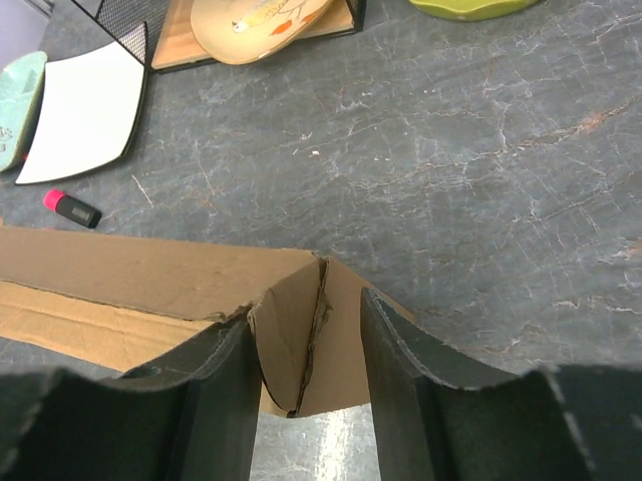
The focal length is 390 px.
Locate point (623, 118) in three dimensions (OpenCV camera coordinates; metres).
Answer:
(0.224, -0.091, 0.286)

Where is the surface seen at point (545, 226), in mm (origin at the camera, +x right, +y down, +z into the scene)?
(166, -11, 286)

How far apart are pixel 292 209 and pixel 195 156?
156mm

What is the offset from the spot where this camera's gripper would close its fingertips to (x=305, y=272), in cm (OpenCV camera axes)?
(-0.3, -0.9, 0.4)

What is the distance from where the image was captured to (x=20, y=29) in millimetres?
731

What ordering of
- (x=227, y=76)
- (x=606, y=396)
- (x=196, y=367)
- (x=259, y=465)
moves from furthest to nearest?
(x=227, y=76) → (x=259, y=465) → (x=196, y=367) → (x=606, y=396)

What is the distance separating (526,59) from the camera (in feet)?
1.078

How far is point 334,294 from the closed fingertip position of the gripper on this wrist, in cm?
2.6

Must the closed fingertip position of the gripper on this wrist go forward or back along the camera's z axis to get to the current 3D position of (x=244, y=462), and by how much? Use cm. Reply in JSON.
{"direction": "back", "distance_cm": 5.1}

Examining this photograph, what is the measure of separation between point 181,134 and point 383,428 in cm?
45.6

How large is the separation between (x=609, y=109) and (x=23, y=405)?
1.221 feet

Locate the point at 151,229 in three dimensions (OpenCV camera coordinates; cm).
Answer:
(-19.2, -1.4, 45.0)

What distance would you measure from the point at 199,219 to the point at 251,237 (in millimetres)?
74

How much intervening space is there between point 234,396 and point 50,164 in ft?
1.944

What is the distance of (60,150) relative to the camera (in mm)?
542

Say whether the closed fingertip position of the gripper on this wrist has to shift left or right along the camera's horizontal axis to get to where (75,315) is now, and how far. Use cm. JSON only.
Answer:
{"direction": "left", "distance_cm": 10.2}

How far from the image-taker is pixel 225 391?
80mm

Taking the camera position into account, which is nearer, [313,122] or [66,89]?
[313,122]

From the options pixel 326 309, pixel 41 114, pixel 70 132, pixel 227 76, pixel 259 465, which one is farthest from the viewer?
pixel 41 114

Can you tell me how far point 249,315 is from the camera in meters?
0.113

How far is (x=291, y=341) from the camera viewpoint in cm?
14.3

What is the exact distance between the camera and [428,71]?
36.3 centimetres

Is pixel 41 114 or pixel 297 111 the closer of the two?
pixel 297 111

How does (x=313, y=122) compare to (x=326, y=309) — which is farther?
(x=313, y=122)

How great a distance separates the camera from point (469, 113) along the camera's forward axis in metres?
0.335

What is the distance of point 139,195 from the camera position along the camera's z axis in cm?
47.4
